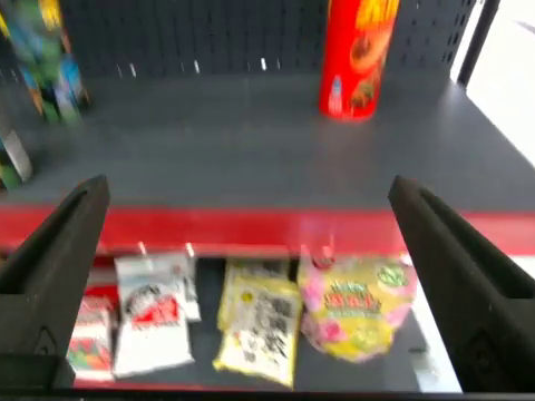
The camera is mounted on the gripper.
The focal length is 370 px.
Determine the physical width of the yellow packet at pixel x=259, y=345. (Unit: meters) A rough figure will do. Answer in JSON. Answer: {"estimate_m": 0.12}
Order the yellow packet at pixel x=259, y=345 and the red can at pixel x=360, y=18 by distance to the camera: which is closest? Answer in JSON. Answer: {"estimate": "red can"}
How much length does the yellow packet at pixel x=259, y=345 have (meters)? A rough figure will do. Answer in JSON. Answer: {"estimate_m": 0.19}
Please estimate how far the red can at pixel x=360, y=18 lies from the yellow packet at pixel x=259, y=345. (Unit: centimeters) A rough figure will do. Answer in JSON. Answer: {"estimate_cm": 53}
